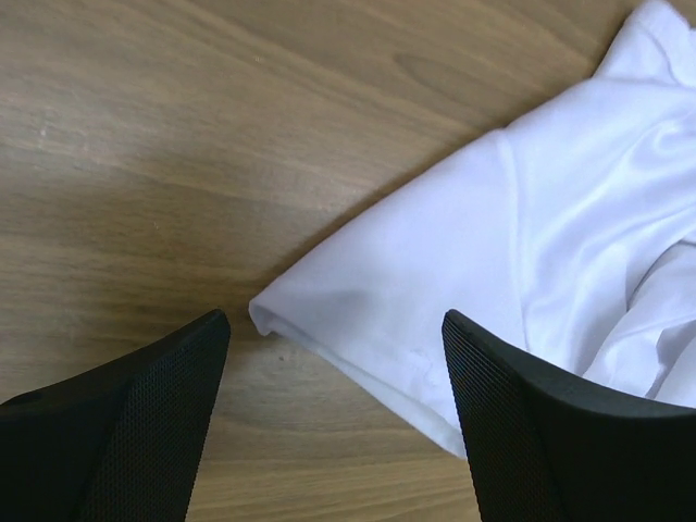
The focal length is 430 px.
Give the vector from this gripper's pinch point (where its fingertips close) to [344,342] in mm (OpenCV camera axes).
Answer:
(3, 14, 33)

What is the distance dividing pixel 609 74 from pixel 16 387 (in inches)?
11.16

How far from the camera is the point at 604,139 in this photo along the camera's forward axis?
21.0 centimetres

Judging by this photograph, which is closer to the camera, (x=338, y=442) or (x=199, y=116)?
(x=199, y=116)

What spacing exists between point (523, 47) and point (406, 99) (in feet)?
0.229

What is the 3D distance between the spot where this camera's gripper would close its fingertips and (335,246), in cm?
3.4

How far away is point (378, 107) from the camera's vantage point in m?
0.172

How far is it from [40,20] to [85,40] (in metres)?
0.011

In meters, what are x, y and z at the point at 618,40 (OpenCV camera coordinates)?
(0.137, -0.115, 0.215)

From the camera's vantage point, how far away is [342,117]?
0.166m

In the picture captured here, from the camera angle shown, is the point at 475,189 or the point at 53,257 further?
the point at 475,189

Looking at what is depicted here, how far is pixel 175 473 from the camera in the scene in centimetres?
10.6

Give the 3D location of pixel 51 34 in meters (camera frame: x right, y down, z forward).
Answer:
(-0.089, -0.069, 0.125)

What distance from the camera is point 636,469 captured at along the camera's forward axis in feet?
0.171

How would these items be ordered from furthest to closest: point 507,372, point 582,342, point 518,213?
1. point 582,342
2. point 518,213
3. point 507,372

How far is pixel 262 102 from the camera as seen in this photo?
15.3 cm

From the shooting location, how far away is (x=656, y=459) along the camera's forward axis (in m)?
0.049

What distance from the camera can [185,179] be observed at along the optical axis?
0.482 ft

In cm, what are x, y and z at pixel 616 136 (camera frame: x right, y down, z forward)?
(13.3, -6.5, 21.1)

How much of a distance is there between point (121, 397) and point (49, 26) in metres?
0.115

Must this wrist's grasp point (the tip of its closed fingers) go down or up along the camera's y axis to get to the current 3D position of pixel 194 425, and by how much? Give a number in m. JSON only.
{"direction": "down", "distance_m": 0.026}

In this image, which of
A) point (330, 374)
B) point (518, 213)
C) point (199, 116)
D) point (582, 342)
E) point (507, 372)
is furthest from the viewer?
point (582, 342)

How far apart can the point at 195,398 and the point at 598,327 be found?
0.237 m

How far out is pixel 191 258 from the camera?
15.2 centimetres

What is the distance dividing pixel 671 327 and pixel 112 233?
328 mm

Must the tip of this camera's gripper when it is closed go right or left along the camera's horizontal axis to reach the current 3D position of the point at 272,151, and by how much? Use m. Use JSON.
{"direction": "left", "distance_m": 0.023}

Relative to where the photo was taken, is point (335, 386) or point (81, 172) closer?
point (81, 172)
